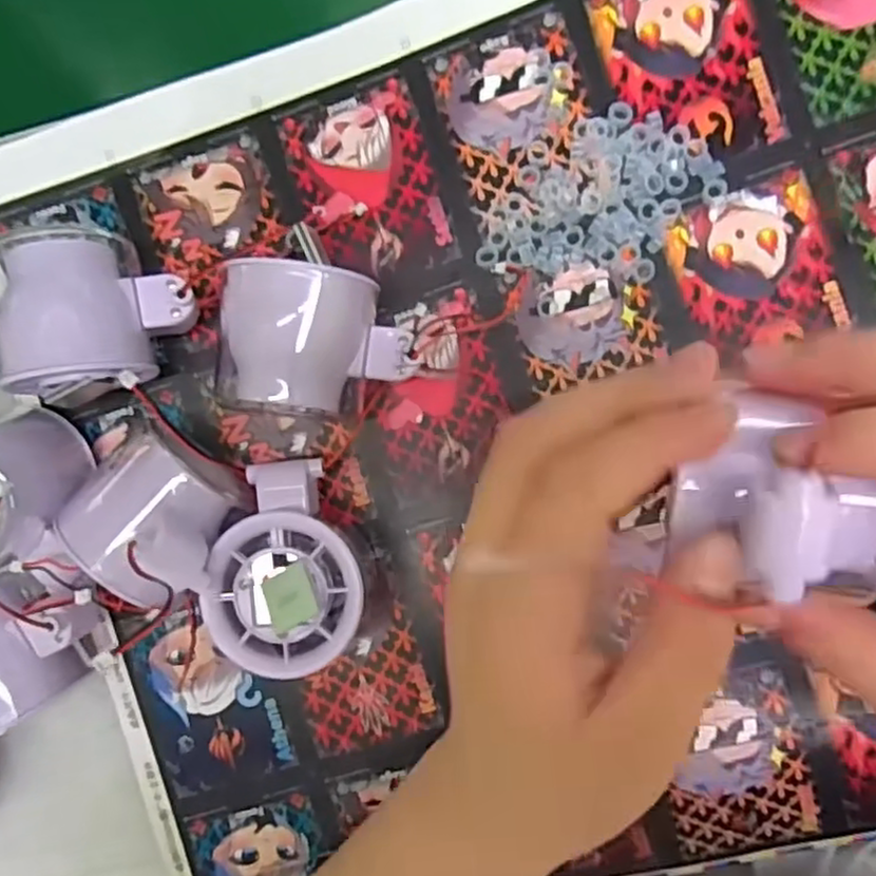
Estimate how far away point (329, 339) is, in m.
0.264
